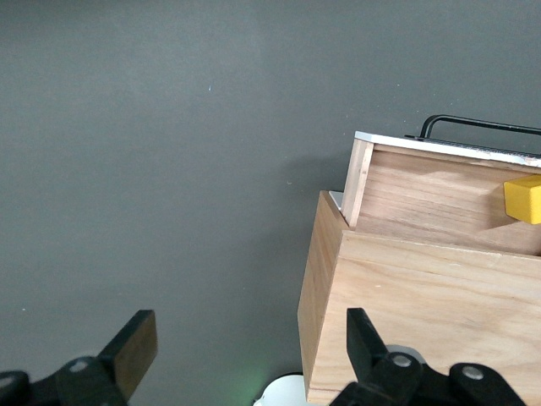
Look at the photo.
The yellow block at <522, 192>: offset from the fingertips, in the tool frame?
0.330 m right / 0.058 m up / 0.258 m forward
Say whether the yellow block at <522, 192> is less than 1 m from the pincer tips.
yep
